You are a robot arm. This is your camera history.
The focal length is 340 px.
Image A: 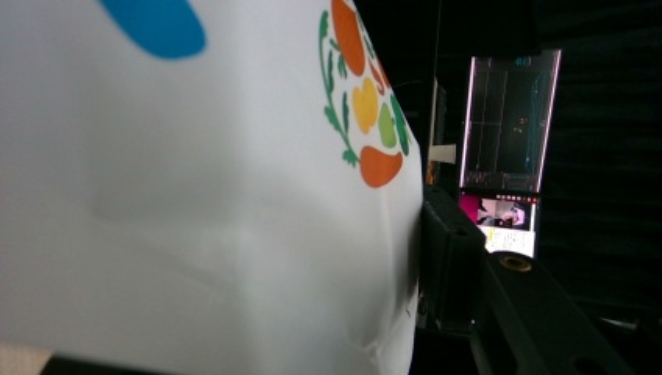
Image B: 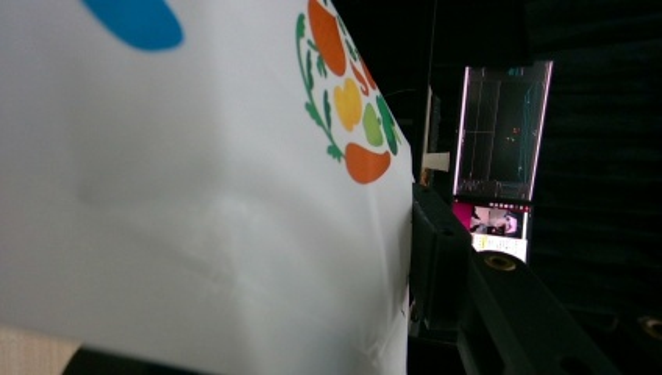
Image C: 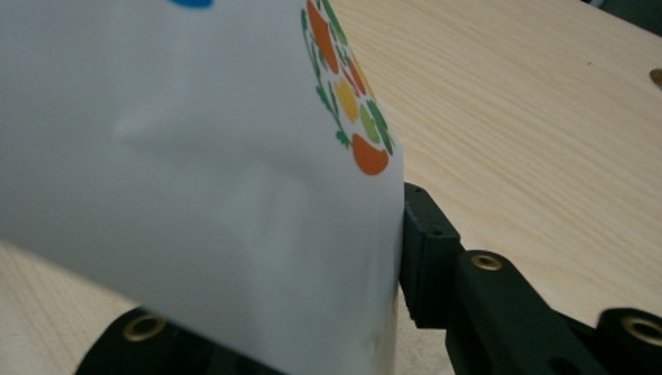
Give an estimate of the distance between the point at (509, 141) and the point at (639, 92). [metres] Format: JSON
{"result_m": 0.16}
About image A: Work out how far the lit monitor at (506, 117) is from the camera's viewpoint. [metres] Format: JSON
{"result_m": 1.54}
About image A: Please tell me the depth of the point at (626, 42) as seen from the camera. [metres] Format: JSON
{"result_m": 1.77}
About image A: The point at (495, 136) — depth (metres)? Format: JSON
{"result_m": 1.56}
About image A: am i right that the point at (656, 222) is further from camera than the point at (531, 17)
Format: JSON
{"result": true}
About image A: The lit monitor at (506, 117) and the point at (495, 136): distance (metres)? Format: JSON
{"result_m": 0.09}
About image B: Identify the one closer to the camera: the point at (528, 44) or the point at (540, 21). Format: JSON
{"result": "point at (528, 44)"}
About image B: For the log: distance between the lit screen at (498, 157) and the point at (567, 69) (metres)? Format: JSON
{"result_m": 0.78}
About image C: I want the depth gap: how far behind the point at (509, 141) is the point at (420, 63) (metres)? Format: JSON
{"result_m": 0.04}
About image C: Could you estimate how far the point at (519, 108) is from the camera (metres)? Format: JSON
{"result_m": 0.25}
